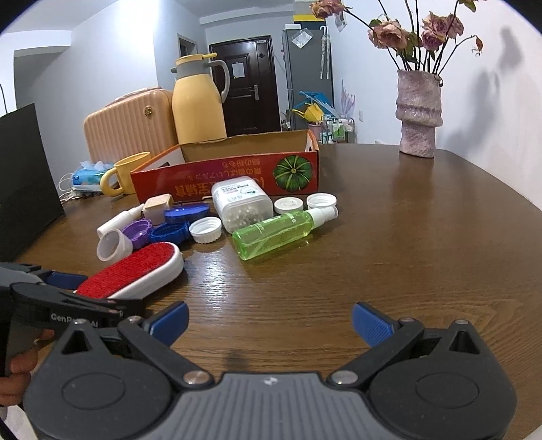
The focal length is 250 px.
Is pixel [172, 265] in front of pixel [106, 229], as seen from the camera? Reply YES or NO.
YES.

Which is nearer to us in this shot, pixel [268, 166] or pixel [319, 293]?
pixel [319, 293]

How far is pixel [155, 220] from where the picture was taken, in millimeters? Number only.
357

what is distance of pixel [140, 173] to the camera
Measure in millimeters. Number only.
389

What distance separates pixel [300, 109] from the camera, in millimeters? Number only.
2666

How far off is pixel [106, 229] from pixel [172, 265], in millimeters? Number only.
180

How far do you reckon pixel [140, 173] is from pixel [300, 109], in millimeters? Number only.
2770

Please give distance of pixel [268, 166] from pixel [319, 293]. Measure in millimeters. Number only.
227

